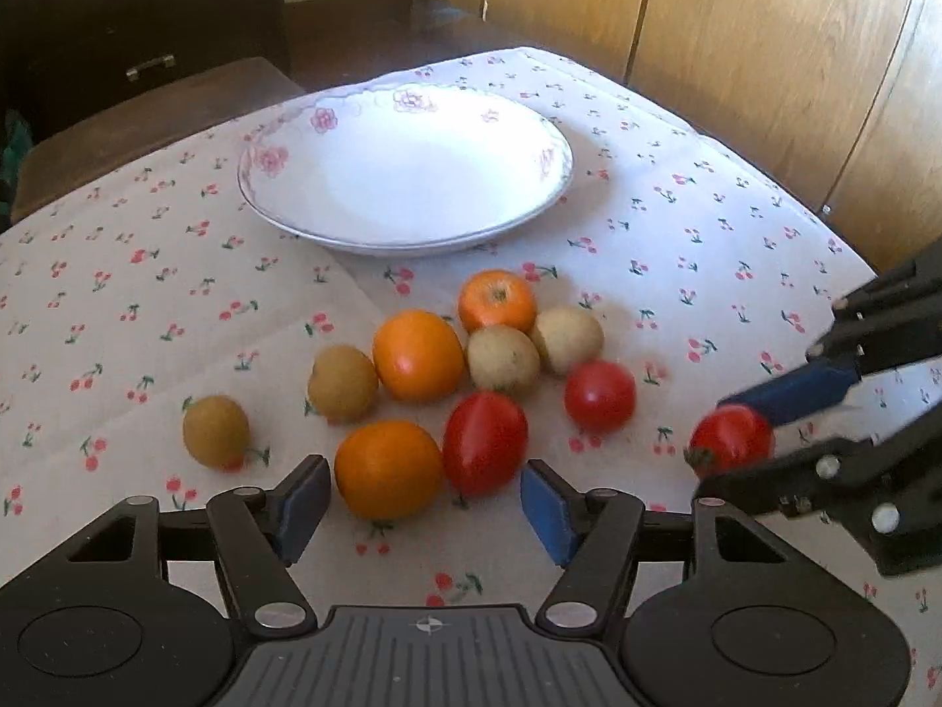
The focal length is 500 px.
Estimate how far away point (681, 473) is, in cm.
17.7
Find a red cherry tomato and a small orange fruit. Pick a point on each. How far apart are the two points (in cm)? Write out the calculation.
Red cherry tomato: pixel (487, 432), depth ≈ 16.2 cm
Small orange fruit: pixel (494, 298), depth ≈ 20.0 cm
Offset in the image plane ≈ 4.9 cm
Depth offset = 20.0 - 16.2 = 3.8 cm
Total distance = √(offset in the image plane² + depth offset²) = √(4.9² + 3.8²) = 6.2 cm
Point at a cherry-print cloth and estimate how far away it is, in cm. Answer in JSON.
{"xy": [142, 294], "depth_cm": 22.9}
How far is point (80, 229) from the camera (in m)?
0.270
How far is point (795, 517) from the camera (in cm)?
11.0
